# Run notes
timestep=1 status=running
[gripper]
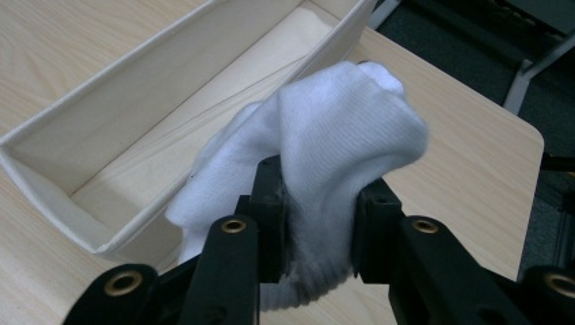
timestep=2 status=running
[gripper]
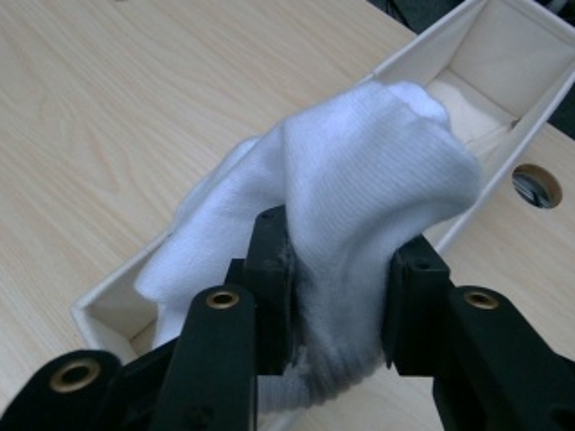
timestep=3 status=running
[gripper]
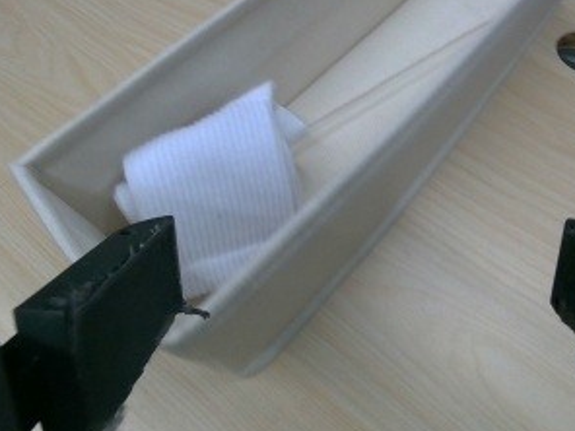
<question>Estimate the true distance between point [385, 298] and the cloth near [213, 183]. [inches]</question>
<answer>4.6</answer>
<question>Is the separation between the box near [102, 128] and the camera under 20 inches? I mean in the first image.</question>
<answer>Yep</answer>
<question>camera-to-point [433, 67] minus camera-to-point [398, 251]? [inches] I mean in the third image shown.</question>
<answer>1.8</answer>
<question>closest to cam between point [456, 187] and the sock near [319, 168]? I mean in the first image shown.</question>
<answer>sock near [319, 168]</answer>
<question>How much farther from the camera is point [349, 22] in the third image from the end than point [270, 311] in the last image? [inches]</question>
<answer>4.5</answer>
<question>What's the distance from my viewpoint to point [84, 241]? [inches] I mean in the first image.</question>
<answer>6.2</answer>
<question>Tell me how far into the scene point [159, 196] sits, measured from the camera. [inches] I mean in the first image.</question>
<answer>7.0</answer>
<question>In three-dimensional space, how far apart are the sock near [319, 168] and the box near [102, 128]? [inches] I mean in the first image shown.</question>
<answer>8.7</answer>
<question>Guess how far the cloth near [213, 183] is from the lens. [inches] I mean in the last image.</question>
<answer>7.9</answer>
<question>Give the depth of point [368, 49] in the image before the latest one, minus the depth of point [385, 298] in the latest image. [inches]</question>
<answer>7.1</answer>
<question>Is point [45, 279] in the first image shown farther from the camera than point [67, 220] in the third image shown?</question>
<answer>Yep</answer>
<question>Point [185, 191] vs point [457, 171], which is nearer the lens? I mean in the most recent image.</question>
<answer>point [185, 191]</answer>
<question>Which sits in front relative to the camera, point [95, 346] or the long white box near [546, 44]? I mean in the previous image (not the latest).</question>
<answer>point [95, 346]</answer>
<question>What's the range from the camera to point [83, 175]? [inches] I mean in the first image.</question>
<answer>9.9</answer>
